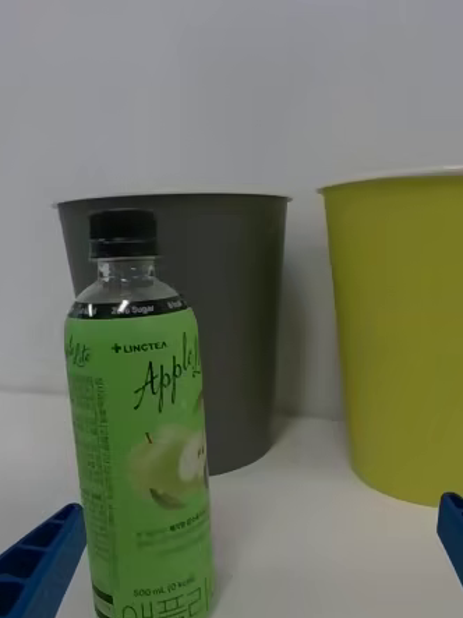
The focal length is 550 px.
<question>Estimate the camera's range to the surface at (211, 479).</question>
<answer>17.6 in</answer>
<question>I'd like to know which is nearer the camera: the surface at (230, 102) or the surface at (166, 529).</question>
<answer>the surface at (166, 529)</answer>
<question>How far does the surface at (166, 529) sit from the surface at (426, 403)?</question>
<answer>8.1 in</answer>
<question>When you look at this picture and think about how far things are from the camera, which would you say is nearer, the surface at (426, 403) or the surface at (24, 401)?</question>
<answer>the surface at (426, 403)</answer>
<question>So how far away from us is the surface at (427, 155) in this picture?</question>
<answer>19.4 in</answer>
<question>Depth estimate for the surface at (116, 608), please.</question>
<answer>10.0 in</answer>
